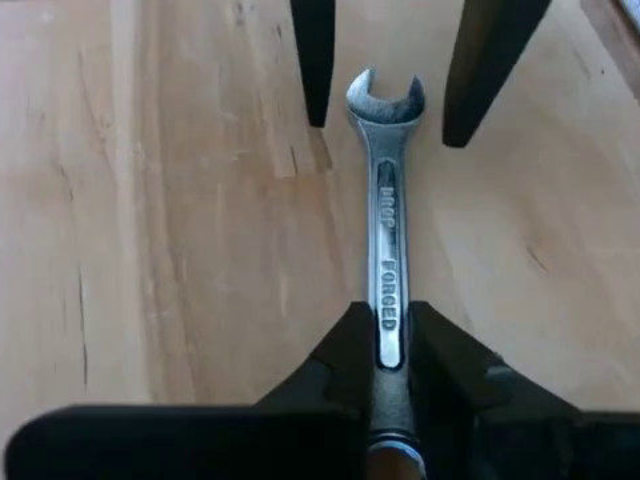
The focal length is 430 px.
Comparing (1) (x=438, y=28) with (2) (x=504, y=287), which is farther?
(1) (x=438, y=28)

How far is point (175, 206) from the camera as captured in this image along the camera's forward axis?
0.395 ft

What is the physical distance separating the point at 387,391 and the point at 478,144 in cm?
8.3

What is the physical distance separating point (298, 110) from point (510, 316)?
0.09 metres

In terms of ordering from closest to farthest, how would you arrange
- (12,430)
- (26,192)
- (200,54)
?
1. (12,430)
2. (26,192)
3. (200,54)

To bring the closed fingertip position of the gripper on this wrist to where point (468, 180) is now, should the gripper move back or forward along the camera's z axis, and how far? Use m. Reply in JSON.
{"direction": "forward", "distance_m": 0.021}

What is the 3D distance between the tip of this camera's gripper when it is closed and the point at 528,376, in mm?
39

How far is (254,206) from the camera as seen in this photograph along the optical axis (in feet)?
0.40

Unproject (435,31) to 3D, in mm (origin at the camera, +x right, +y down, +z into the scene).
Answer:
(42, -76, 153)

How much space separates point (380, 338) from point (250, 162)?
2.47 inches

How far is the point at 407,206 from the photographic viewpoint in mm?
125

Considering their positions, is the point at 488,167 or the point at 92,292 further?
the point at 488,167

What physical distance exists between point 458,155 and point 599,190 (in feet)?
0.15

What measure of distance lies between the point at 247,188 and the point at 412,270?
0.05 meters

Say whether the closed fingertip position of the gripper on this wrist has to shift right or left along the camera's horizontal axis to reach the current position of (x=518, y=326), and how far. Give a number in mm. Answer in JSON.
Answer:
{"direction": "right", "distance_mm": 35}

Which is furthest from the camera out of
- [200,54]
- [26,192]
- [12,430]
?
[200,54]

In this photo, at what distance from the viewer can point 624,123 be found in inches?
5.60

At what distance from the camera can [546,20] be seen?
0.525 ft

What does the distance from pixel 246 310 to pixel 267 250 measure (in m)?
0.02

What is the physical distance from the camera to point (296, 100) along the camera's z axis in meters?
0.14

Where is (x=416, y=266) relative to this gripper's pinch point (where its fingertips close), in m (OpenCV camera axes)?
(0.009, -0.012, 0.009)

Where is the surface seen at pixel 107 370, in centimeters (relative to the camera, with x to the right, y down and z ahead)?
(-4.9, 3.0, 10.3)

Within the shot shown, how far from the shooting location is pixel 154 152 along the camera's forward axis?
0.416ft

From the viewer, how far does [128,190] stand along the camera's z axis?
0.12 m

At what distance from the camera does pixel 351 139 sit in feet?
0.43

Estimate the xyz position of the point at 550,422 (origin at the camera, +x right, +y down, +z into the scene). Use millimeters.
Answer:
(23, 18, 41)

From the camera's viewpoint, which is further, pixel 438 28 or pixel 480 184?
pixel 438 28
